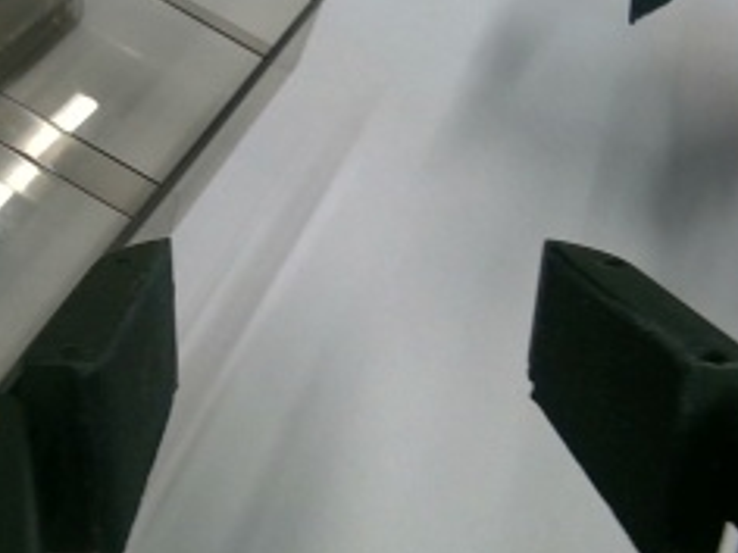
**Depth-wise, the spot at column 45, row 45 or the spot at column 483, row 114: which comes first?**
The spot at column 45, row 45 is closer.

**Give the depth of the spot at column 433, row 245 relative to the camera. Roughly is fine.**
The depth is 9 inches.

**The spot at column 392, row 195 closer than 20 inches to the lens?**
yes

**Find the depth of the spot at column 464, row 39. Roughly is fine.**
Roughly 11 inches.

**Depth to the spot at column 426, row 148, please. Roughly is fine.**
10 inches or so.

